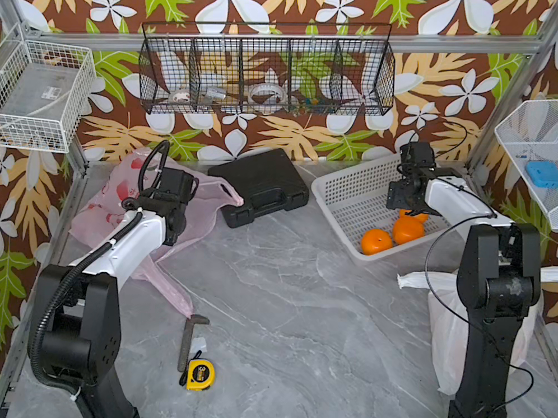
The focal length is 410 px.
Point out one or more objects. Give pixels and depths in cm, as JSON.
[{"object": "yellow tape measure", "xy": [201, 376], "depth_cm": 82.3}]
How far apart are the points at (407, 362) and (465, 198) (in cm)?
39.3
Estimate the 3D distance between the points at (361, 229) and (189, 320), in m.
0.494
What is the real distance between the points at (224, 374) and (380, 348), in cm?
34.0
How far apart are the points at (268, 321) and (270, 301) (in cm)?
4.8
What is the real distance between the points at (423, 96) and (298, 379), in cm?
78.0
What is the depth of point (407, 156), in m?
0.869
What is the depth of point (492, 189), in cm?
119.4
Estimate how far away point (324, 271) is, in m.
1.008
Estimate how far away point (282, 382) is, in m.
0.843
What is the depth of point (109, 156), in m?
1.253
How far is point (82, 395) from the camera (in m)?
0.536
